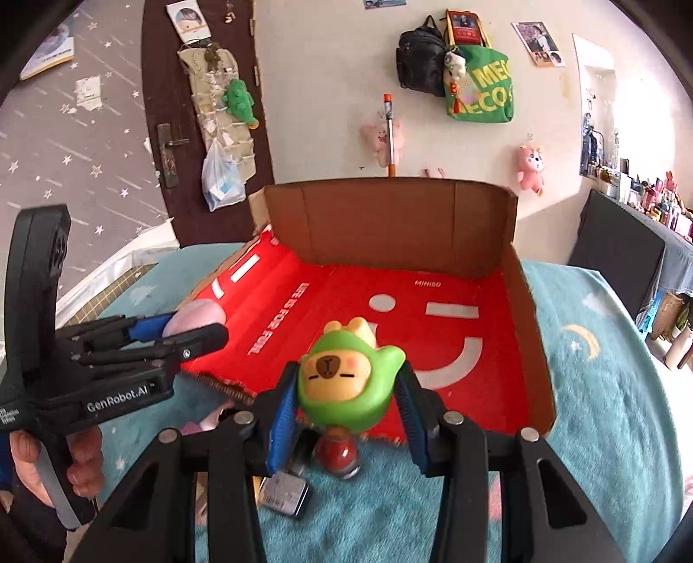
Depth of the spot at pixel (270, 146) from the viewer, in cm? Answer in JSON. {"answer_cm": 132.5}
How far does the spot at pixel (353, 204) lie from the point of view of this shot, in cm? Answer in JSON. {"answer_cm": 34.6}
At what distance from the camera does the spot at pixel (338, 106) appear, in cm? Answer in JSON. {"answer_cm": 109.9}
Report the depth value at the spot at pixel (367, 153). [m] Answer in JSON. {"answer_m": 1.229}
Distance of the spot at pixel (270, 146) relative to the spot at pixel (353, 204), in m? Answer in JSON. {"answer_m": 1.332}
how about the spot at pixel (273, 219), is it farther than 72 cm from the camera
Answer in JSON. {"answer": false}
